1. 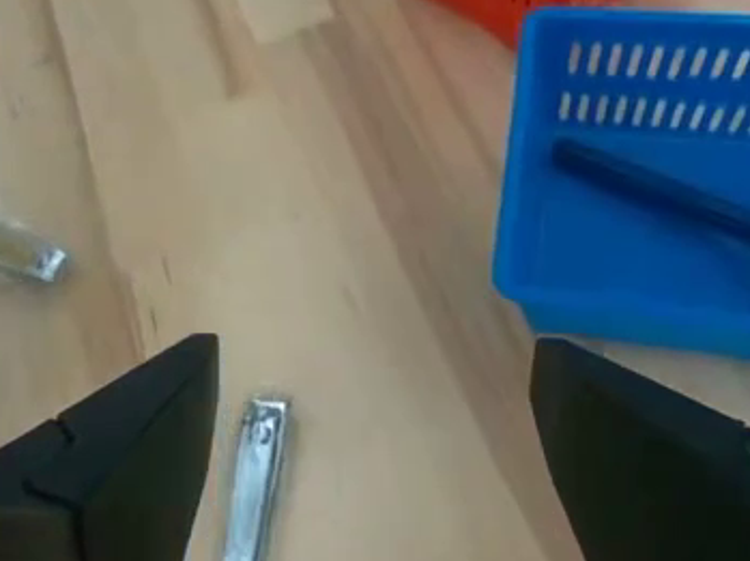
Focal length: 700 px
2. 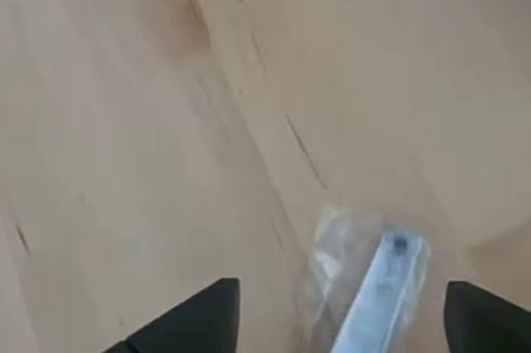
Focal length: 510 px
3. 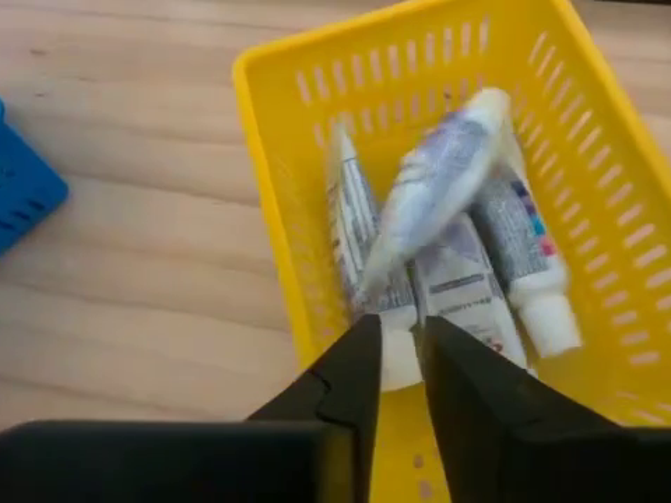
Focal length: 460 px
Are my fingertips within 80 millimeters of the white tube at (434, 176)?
Yes
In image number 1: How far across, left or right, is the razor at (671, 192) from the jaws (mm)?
Roughly 119 millimeters right for the razor at (671, 192).
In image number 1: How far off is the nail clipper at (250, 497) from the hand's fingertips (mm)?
The gap is 149 millimeters.
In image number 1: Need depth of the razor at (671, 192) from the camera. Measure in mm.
The razor at (671, 192) sits about 257 millimeters away.
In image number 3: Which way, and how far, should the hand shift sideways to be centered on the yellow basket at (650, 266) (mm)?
I'd say 78 millimeters right.
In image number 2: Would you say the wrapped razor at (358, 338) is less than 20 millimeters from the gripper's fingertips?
No
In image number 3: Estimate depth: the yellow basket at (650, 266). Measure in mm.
The depth is 140 millimeters.
